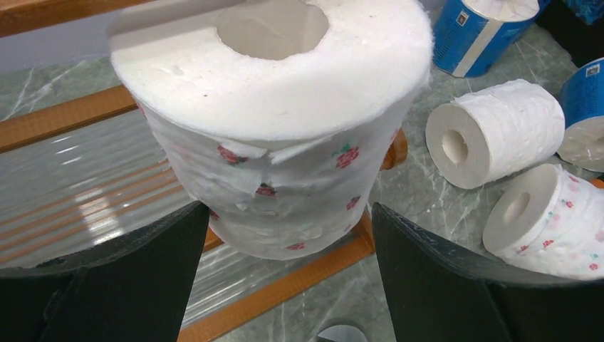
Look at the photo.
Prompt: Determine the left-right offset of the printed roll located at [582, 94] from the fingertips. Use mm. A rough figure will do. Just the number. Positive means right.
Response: 357

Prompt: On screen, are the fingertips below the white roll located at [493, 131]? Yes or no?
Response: Yes.

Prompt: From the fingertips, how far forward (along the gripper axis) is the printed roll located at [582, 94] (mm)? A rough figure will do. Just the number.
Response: 241

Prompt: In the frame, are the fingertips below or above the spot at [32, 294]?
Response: Above.

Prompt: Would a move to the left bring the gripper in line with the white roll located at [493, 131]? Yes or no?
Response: No.

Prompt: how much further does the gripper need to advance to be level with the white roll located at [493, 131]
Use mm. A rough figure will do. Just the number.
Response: 152

